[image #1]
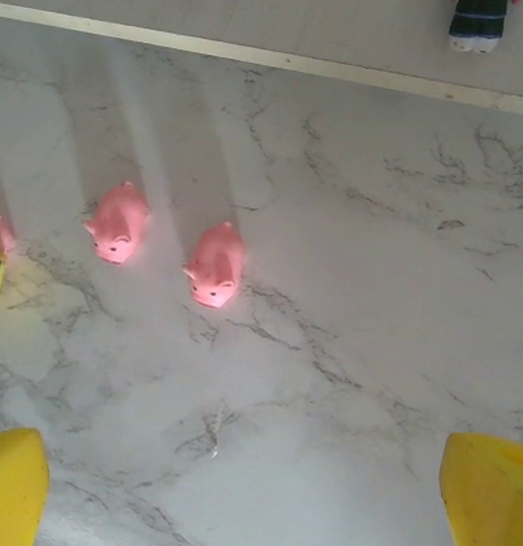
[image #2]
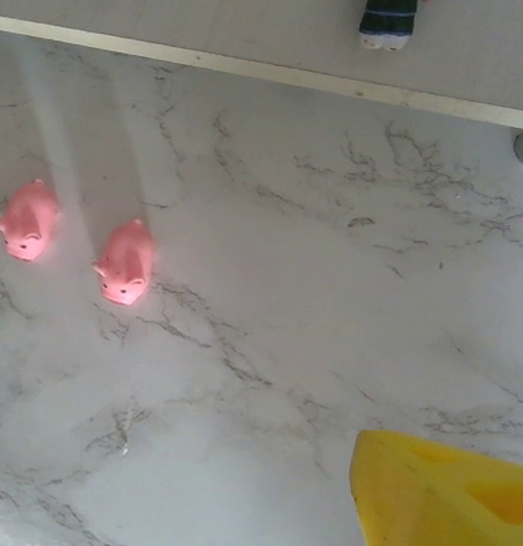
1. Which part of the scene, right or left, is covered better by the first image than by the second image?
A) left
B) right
A
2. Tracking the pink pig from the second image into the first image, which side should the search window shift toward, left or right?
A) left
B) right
B
